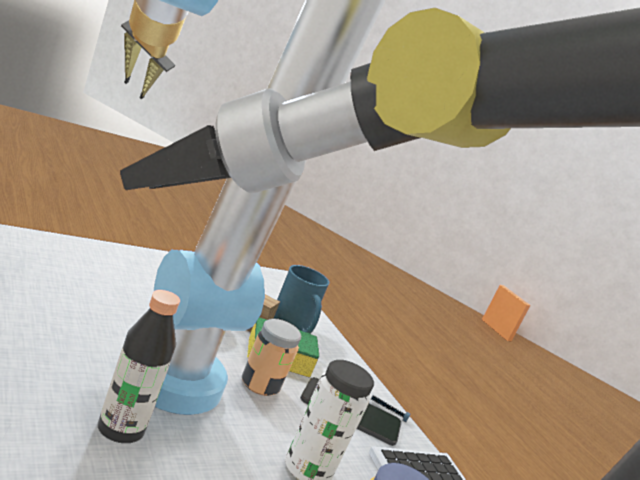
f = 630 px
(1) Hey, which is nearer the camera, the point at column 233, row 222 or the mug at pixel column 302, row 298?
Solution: The point at column 233, row 222.
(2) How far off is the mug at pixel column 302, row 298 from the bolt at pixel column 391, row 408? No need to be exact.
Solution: 23 centimeters.
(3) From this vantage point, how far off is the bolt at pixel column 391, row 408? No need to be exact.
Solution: 98 centimeters.
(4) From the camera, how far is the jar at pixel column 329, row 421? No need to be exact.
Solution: 72 centimeters.
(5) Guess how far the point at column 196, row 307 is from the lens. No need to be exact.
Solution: 73 centimeters.
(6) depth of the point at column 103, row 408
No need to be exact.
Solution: 70 centimeters.
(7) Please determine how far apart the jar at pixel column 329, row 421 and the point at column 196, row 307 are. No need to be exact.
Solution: 20 centimeters.
